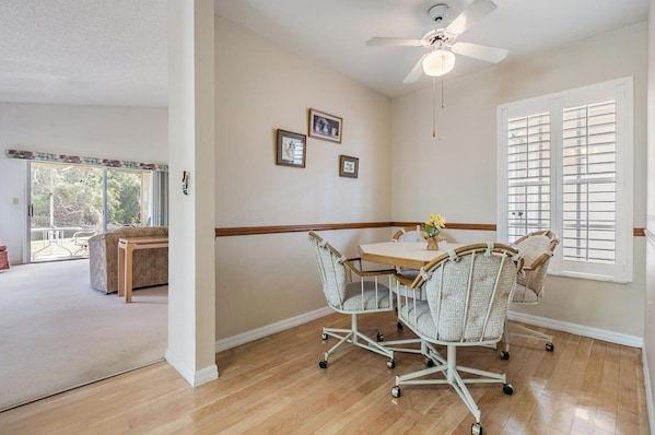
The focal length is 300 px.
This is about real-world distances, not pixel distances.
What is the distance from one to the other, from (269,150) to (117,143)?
617 cm

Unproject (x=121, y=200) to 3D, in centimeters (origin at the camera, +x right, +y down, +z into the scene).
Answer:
(-489, -40, 716)

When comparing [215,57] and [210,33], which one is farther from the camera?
[215,57]

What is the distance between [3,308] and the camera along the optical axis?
10.8 ft

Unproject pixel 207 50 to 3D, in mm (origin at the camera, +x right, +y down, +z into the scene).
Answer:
(-768, -1070, 1916)

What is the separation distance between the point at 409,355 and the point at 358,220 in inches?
67.4

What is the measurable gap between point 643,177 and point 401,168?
226cm

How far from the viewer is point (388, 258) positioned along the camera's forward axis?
6.63 ft

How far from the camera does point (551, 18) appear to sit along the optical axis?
2282 millimetres

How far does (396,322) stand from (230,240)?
5.83 feet

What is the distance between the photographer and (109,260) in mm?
3885

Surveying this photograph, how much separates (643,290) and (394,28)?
296cm

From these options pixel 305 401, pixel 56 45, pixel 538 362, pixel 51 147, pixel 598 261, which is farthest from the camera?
pixel 51 147

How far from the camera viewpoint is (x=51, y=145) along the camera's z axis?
6.25m

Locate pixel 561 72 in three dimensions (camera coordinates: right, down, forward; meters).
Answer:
(2.18, -1.35, 2.71)

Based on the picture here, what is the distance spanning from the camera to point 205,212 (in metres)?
1.92

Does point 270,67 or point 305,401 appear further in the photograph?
point 270,67

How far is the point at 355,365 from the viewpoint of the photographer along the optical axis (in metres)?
2.13

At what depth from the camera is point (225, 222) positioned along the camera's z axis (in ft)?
8.05

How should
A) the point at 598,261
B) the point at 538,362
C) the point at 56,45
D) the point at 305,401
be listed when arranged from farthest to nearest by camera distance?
the point at 56,45, the point at 598,261, the point at 538,362, the point at 305,401

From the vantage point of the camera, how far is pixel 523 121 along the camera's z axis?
9.54ft

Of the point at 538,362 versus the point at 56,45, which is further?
the point at 56,45

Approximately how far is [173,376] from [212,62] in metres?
2.09
